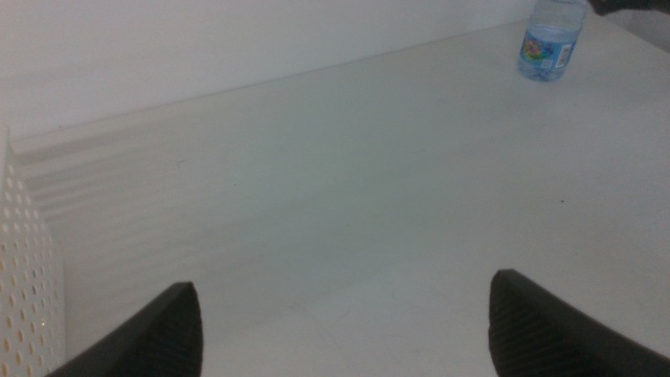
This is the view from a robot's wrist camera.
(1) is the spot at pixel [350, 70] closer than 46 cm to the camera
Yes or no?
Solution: no
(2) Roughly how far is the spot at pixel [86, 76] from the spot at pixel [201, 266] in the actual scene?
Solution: about 29.3 cm
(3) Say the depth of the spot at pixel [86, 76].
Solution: about 56.6 cm
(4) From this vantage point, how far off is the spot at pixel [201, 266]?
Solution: about 44.4 cm
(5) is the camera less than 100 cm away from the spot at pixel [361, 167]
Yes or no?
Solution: yes
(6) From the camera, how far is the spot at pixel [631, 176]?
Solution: about 51.9 cm
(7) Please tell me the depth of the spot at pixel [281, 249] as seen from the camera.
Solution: about 45.8 cm
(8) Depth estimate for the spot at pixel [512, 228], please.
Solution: about 47.2 cm
